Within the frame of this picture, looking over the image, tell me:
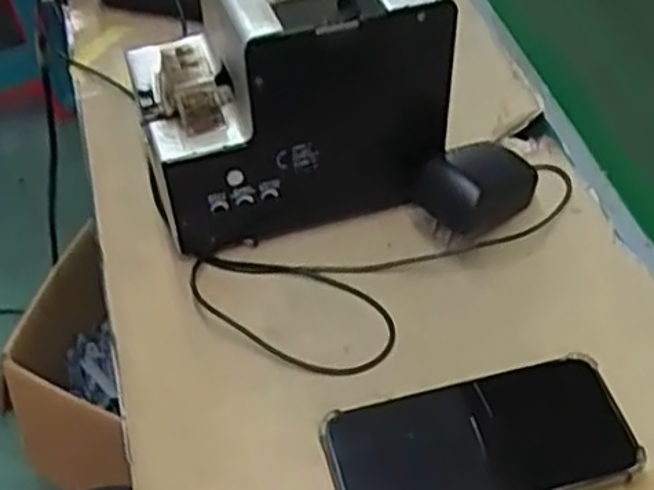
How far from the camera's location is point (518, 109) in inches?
25.67

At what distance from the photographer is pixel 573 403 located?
1.527 feet

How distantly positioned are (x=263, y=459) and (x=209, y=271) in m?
0.149

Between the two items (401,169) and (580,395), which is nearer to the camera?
(580,395)

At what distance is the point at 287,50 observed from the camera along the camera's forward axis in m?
0.484

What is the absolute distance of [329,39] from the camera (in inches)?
19.35

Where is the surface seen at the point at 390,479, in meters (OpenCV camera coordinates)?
(0.033, 0.123, 0.438)

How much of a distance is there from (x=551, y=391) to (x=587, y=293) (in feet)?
0.286

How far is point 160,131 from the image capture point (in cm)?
54.0

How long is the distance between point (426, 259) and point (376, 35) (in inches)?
5.63

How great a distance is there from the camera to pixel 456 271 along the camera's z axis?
1.811 ft

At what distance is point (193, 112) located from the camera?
0.533m

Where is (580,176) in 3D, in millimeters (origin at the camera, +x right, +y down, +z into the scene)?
(178, -47, 599)

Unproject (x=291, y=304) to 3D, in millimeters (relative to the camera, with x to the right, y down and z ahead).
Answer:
(-22, 37, 530)

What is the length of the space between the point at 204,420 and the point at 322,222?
6.91 inches

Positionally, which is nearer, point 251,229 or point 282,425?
point 282,425

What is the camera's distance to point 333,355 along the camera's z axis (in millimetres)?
504

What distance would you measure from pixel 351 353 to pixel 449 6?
209 mm

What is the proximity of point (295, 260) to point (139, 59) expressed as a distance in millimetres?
169

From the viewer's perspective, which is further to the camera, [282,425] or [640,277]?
[640,277]

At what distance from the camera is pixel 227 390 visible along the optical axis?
19.27 inches
